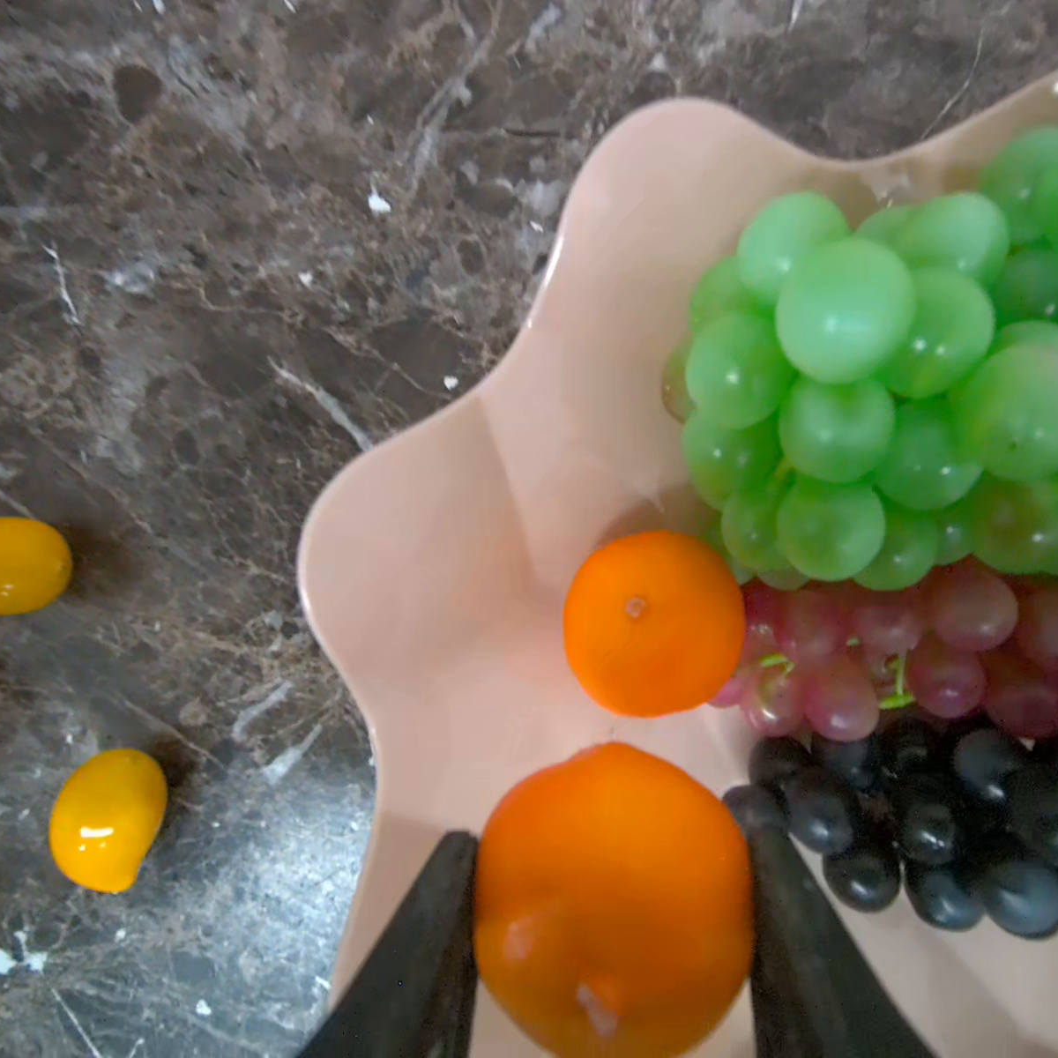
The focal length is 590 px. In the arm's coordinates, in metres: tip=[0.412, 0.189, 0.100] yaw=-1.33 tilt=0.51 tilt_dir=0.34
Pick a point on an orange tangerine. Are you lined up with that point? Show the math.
Orange tangerine: at (614, 914)
Spot straight below the gripper: (610, 862)
Error right in the picture ≈ 0.002 m
Error up in the picture ≈ 0.003 m
Picture right, in the arm's axes = (cos(yaw), sin(yaw)) = (cos(-1.33), sin(-1.33)) = (0.238, -0.971)
Picture up, in the arm's axes = (-sin(yaw), cos(yaw)) = (0.971, 0.238)
Move = error right × picture right + error up × picture up = 0.002 × (0.238, -0.971) + 0.003 × (0.971, 0.238) = (0.003, -0.001) m
New position = tip + move = (0.412, 0.189) + (0.003, -0.001) = (0.415, 0.188) m
Length of the move = √(0.003² + (-0.001)²) = 0.003 m
Lined up (within 0.02 m)? 0.003 < 0.02, so yes
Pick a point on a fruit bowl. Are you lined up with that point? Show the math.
Fruit bowl: at (431, 569)
Spot straight below the gripper: (610, 862)
Error right in the picture ≈ -0.042 m
Error up in the picture ≈ 0.043 m
Picture right, in the arm's axes = (cos(yaw), sin(yaw)) = (cos(-1.33), sin(-1.33)) = (0.238, -0.971)
Picture up, in the arm's axes = (-sin(yaw), cos(yaw)) = (0.971, 0.238)
Move = error right × picture right + error up × picture up = -0.042 × (0.238, -0.971) + 0.043 × (0.971, 0.238) = (0.032, 0.051) m
New position = tip + move = (0.412, 0.189) + (0.032, 0.051) = (0.444, 0.240) m
Length of the move = √(0.032² + 0.051²) = 0.060 m
Lined up (within 0.02 m)? 0.060 ≥ 0.02, so no
